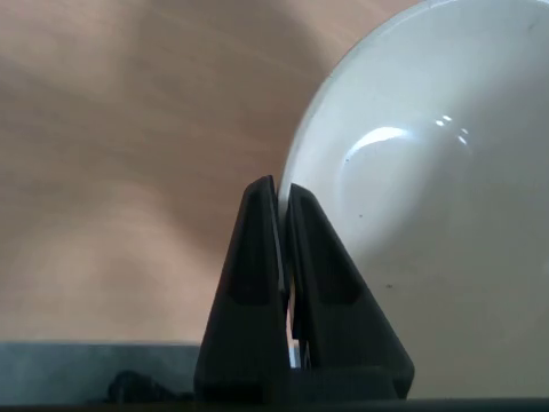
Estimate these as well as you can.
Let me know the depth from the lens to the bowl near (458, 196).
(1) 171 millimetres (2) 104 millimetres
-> 1
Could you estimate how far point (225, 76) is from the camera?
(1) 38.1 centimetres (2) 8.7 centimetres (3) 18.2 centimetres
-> 3
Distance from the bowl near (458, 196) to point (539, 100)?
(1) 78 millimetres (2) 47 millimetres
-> 2
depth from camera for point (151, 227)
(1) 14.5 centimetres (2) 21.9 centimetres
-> 1
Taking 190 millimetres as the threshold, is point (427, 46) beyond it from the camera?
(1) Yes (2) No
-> 2
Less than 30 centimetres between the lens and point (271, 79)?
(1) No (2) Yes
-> 2
